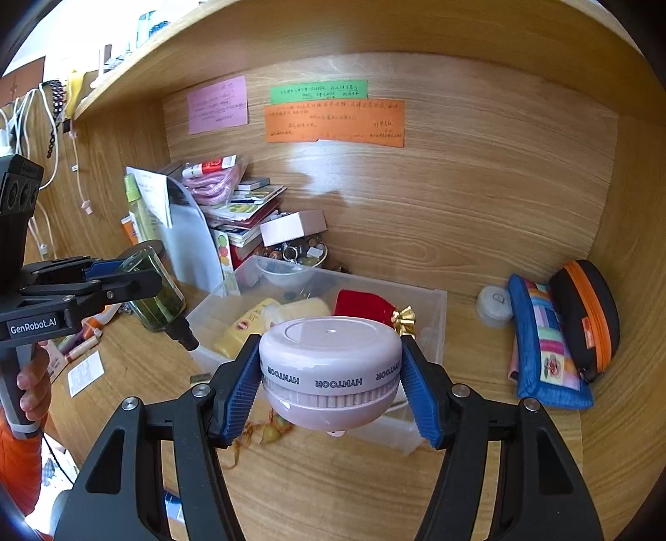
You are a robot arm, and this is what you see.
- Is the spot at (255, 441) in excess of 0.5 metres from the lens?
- no
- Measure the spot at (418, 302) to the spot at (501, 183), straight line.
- roughly 0.195 metres
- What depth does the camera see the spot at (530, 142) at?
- roughly 0.213 metres
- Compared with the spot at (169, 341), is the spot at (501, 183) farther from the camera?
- no
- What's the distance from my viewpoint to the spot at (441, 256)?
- roughly 0.357 metres
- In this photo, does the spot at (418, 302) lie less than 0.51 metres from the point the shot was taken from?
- yes
